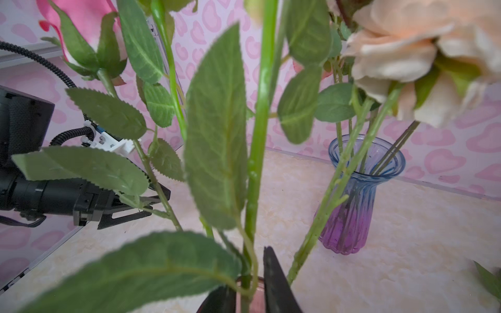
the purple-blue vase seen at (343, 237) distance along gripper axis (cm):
16.7
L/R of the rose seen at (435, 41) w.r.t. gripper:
right
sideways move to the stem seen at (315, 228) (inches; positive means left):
-2.0
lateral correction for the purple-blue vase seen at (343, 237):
right
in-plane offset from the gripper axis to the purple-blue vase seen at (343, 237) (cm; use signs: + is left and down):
[-18.1, 18.7]
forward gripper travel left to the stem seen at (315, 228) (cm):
3.3
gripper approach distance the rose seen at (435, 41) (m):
0.027
